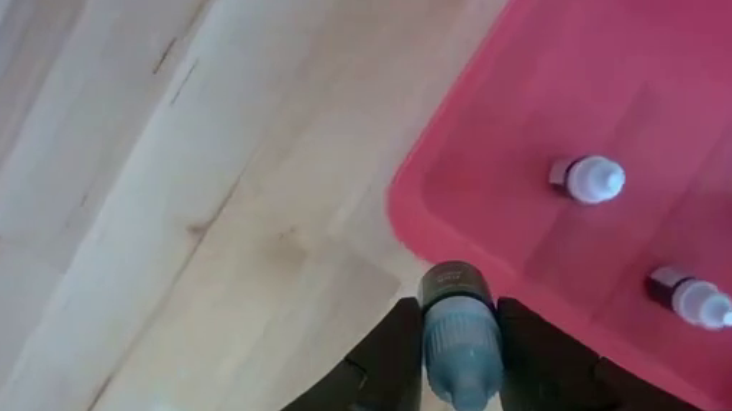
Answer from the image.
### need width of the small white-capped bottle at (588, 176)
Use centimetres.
About 1.8 cm, judging by the image.

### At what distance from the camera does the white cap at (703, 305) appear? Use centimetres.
It's about 18.5 cm away.

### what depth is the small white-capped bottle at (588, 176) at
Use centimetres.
That's 18.2 cm.

